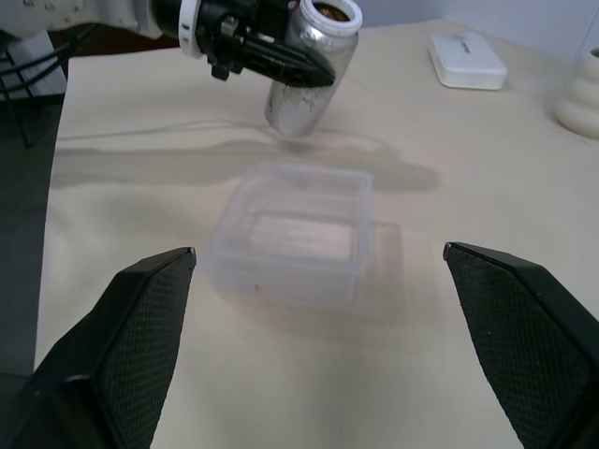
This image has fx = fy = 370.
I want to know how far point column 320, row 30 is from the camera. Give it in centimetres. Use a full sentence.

The distance between the lens and point column 320, row 30 is 25.9cm.

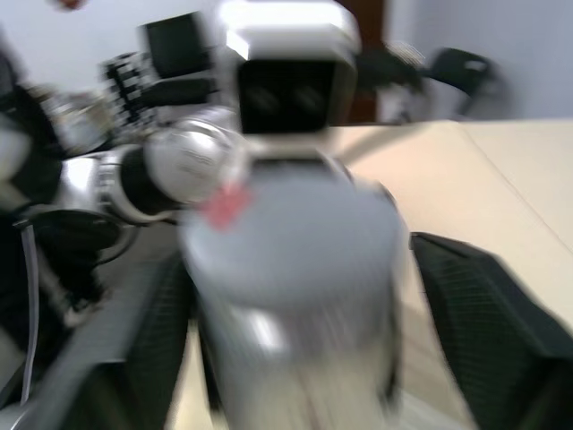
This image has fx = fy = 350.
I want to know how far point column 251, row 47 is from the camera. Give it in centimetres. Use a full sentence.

The distance between the lens and point column 251, row 47 is 11.6cm.

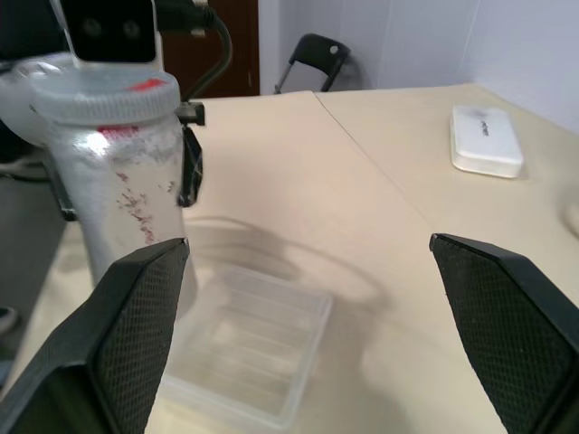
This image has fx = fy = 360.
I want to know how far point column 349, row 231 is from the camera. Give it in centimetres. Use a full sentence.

The distance between the lens and point column 349, row 231 is 39.8cm.

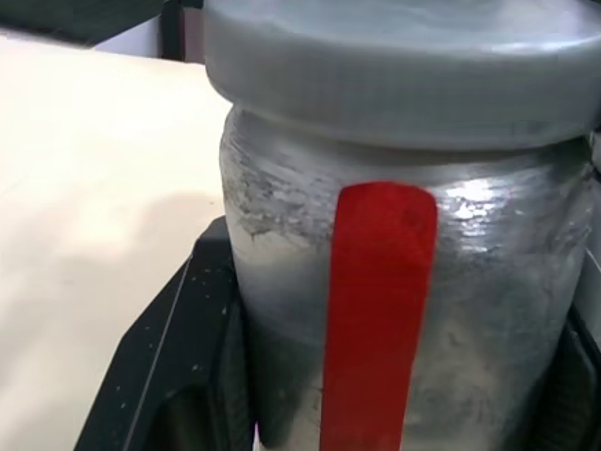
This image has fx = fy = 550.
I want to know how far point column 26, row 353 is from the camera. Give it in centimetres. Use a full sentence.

The distance between the lens and point column 26, row 353 is 28.6cm.

